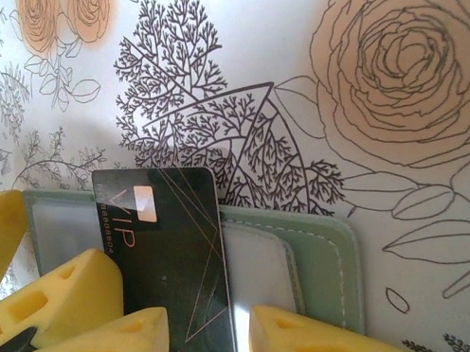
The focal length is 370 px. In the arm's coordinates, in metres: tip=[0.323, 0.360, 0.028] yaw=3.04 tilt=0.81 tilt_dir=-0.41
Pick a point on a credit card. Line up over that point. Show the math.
Credit card: at (157, 213)
Going straight down, the gripper lands at: (231, 310)
Offset right in the picture ≈ -0.024 m
Offset up in the picture ≈ 0.023 m
Picture right, in the arm's axes = (cos(yaw), sin(yaw)) = (cos(3.04), sin(3.04)) = (-0.995, 0.101)
Picture up, in the arm's axes = (-sin(yaw), cos(yaw)) = (-0.101, -0.995)
Move = offset right × picture right + offset up × picture up = -0.024 × (-0.995, 0.101) + 0.023 × (-0.101, -0.995) = (0.022, -0.025) m
Goal = tip + move = (0.323, 0.360) + (0.022, -0.025) = (0.345, 0.335) m
Distance to move = √(0.022² + (-0.025)²) = 0.033 m
Lined up to begin with (within 0.02 m)? 0.033 ≥ 0.02, so no
